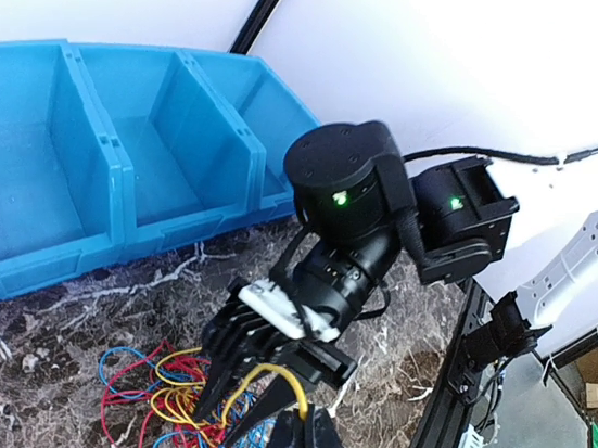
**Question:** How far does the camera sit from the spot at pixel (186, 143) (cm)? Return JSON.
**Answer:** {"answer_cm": 43.9}

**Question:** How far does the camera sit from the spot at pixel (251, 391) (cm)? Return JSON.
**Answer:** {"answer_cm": 31.9}

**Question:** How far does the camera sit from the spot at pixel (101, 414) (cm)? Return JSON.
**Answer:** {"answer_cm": 24.1}

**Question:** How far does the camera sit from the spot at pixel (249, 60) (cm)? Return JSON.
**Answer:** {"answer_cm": 52.0}

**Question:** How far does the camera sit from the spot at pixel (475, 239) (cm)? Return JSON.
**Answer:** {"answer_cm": 23.9}

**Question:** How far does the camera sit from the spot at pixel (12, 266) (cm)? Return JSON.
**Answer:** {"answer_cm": 21.8}

